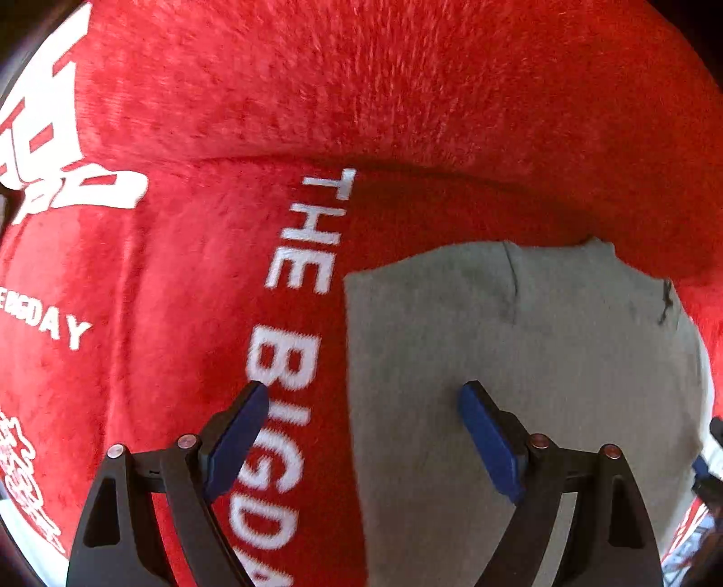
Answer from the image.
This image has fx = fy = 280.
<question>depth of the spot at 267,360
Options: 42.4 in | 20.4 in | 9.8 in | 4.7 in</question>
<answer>4.7 in</answer>
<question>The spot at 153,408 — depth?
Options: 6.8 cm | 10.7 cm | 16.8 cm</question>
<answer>10.7 cm</answer>
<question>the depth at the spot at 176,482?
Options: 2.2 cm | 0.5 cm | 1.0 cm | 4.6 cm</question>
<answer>4.6 cm</answer>
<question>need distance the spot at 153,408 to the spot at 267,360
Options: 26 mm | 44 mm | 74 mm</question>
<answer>74 mm</answer>
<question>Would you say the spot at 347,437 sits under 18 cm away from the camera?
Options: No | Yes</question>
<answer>Yes</answer>
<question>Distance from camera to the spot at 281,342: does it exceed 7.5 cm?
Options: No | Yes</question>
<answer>Yes</answer>
